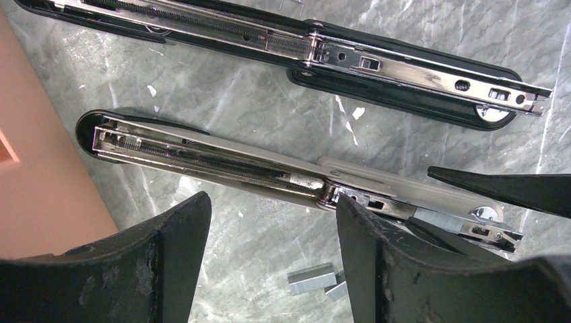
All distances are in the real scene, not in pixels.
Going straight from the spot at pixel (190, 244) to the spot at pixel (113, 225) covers 11 cm.
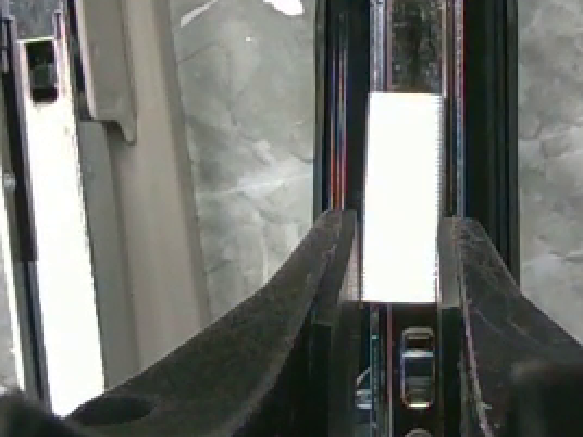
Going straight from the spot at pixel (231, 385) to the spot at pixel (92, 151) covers 10 cm.
